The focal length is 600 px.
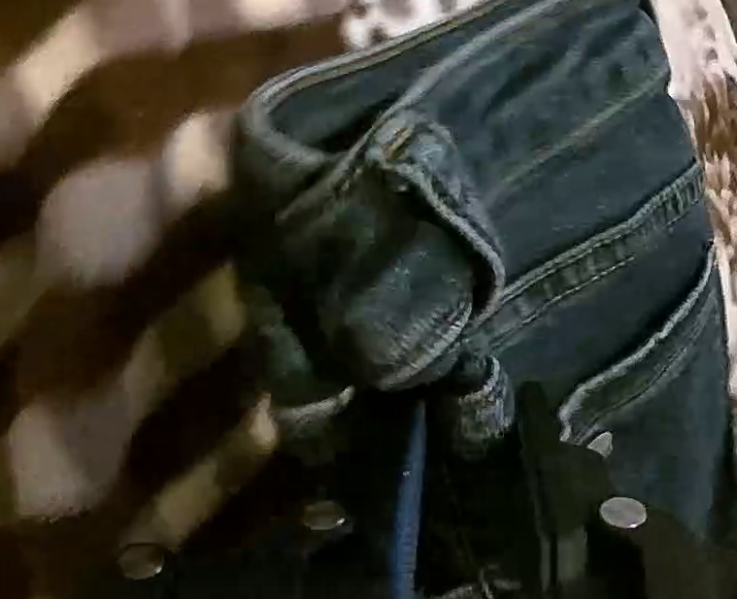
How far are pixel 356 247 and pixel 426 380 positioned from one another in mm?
25

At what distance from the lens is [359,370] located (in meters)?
0.099

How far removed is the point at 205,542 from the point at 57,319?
0.168 ft

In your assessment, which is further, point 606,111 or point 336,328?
point 606,111

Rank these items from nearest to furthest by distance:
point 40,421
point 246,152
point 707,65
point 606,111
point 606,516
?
point 606,516 < point 40,421 < point 246,152 < point 606,111 < point 707,65

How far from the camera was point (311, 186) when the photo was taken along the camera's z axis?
0.105 m

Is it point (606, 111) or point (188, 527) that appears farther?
point (606, 111)

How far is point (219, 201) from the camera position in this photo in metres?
0.114

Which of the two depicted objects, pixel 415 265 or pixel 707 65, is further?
pixel 707 65

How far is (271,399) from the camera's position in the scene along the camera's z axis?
11.9cm

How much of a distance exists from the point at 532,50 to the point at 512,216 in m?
0.042

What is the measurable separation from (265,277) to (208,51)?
0.047 m

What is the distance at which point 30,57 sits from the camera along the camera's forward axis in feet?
0.289

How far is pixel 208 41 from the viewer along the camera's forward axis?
0.111 meters

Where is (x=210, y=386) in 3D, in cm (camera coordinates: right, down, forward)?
(-3.1, 1.7, 11.3)

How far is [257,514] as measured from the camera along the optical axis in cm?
11.8

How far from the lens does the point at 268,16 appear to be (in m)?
0.119

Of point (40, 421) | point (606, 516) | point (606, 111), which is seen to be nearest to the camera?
point (606, 516)

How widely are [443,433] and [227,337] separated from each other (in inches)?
1.79

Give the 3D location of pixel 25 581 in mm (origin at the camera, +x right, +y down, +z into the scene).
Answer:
(-64, 52, 86)

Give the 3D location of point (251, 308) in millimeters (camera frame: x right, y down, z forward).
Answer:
(-23, 2, 118)

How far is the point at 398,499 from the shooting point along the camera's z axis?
79mm
